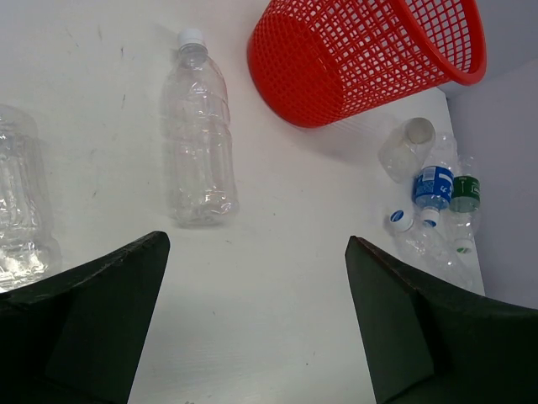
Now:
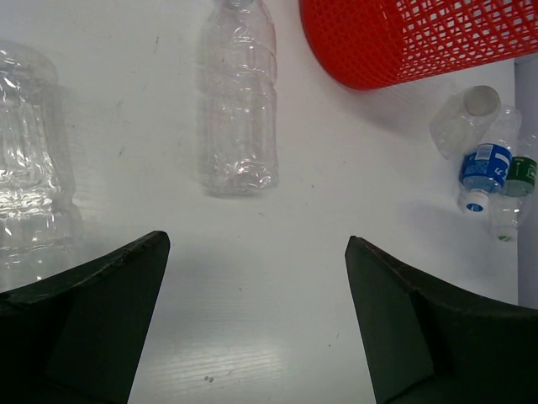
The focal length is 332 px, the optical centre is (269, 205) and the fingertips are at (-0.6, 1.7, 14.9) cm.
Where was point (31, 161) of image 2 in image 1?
[13, 205]
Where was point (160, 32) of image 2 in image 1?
[127, 91]
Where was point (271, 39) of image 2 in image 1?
[222, 89]
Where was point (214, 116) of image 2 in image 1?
[178, 157]
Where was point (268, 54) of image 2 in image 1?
[220, 101]
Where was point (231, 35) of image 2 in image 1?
[188, 89]
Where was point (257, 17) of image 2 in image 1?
[209, 73]
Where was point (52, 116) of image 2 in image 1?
[33, 164]
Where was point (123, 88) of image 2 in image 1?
[95, 138]
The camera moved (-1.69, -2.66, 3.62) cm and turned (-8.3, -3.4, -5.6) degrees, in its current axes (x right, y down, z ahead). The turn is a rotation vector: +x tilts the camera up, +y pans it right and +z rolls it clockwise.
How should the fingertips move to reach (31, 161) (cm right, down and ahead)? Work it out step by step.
Match in image 1: (13, 205)
Lens distortion: small
Corrected for the turn = (13, 205) rotated by (8.3, 3.4, 5.6) degrees = (43, 134)
Shift in y = 134 - 161 = -27 px
Pixels from centre = 134 - 205 = -71 px
Depth = (focal length · move down - pixels from centre · move ahead) / shift = (332 · (-2.66) - (-71) · 3.62) / (-27) = (-883.12 - (-257.02)) / (-27) = -626.1 / (-27) = 23.2 cm
Right of the camera ≈ -16.9 cm
Down from the camera ≈ -3.1 cm
From the fingertips = (right, down, depth) - fingertips = (-16.9, -3.1, 23.2) - (-0.6, 1.7, 14.9) = (-16.3, -4.8, 8.3) cm
Would closing now pinch that exact spot? no
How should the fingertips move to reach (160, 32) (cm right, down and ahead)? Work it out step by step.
Match in image 1: (127, 91)
Lens distortion: small
Corrected for the turn = (127, 91) rotated by (8.3, 3.4, 5.6) degrees = (156, 24)
Shift in y = 24 - 32 = -8 px, too small to triangulate
Depth by eye ≈ 28.9 cm
Right of the camera = (x - centre x) · depth / focal length = (160 - 269) · 28.9 / 332 = -9.5 cm
Down from the camera = (y - centre y) · depth / focal length = (32 - 205) · 28.9 / 332 = -15.1 cm
From the fingertips = (right, down, depth) - fingertips = (-9.5, -15.1, 28.9) - (-0.6, 1.7, 14.9) = (-8.9, -16.8, 14.0) cm
Would closing now pinch that exact spot? no
